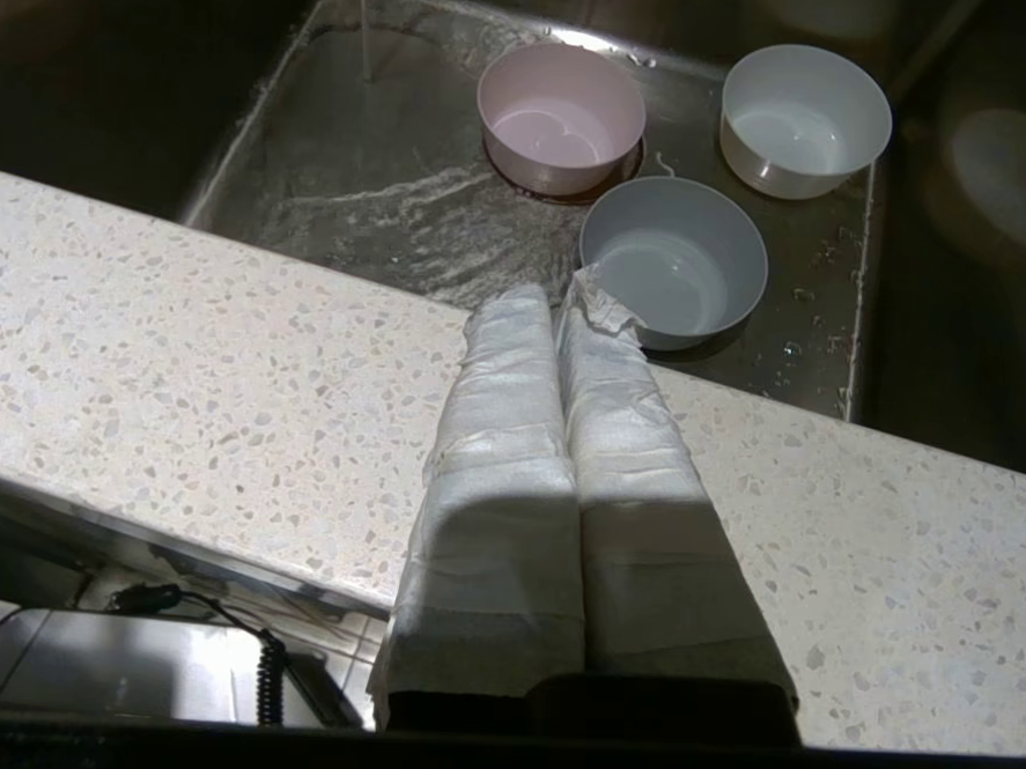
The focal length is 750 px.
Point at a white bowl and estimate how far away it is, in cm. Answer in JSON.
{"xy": [806, 112], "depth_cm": 54.8}
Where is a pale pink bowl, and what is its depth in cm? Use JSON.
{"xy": [560, 101], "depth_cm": 56.2}
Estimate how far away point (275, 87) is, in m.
0.57
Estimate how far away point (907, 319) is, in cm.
45.5
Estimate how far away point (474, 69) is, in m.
0.58
